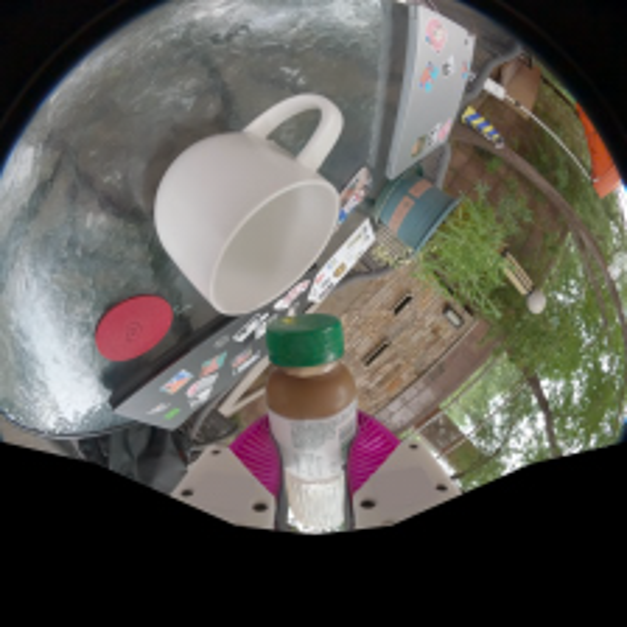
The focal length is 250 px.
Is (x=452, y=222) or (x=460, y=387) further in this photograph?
(x=460, y=387)

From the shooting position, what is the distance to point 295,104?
104 millimetres

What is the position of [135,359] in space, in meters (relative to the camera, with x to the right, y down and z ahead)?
(-0.197, 0.053, 0.215)

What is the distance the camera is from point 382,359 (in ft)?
10.801

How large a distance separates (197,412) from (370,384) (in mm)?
3059

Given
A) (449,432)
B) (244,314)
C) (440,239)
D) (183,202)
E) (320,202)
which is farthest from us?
(449,432)

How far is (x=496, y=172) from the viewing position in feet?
7.288

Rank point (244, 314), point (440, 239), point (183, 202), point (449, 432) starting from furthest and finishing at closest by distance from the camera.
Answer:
point (449, 432)
point (440, 239)
point (244, 314)
point (183, 202)

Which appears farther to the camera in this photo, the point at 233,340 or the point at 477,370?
the point at 477,370

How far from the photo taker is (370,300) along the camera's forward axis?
10.712 feet

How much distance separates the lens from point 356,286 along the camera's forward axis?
3295 millimetres

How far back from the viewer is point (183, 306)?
23.3 centimetres

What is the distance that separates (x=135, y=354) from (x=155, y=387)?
6.6 cm

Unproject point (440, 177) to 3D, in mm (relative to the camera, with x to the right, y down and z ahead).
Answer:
(456, -480, 689)

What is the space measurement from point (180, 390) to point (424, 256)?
0.451 metres

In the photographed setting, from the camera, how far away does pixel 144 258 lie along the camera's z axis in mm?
153

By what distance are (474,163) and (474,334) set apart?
8.051 feet

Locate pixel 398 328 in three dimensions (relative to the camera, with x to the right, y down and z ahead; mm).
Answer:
(1152, 226, 3162)

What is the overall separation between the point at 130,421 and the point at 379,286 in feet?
10.472

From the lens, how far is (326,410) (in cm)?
12.4

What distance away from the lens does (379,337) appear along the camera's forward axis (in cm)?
328.1

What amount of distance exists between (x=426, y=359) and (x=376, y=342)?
0.753m

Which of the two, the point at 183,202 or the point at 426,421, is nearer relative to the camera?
the point at 183,202
